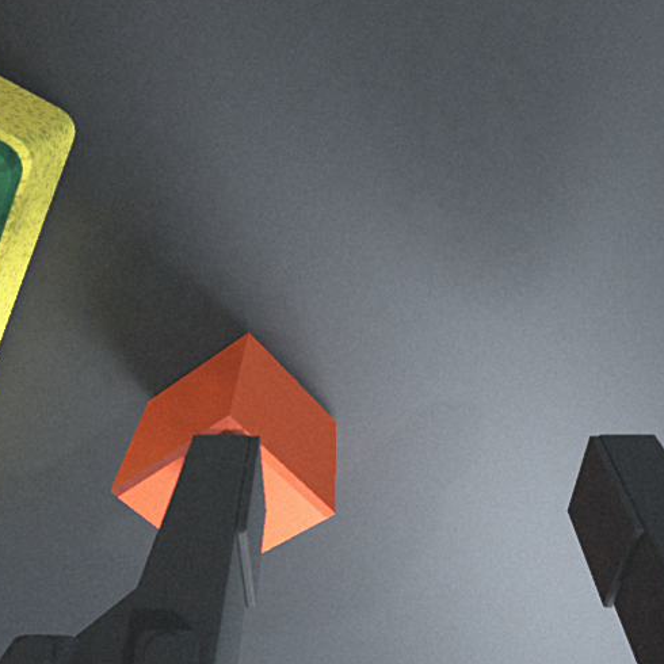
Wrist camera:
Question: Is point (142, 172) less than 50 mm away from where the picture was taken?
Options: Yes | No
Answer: No

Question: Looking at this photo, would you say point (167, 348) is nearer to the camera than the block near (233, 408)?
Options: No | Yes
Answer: No

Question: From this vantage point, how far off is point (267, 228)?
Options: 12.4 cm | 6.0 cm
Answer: 12.4 cm

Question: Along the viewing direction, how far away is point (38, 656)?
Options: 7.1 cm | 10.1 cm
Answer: 7.1 cm

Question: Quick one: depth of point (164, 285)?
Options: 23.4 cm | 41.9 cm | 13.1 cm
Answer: 13.1 cm

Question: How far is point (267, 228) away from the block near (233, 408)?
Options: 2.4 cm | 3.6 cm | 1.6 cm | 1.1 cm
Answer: 3.6 cm

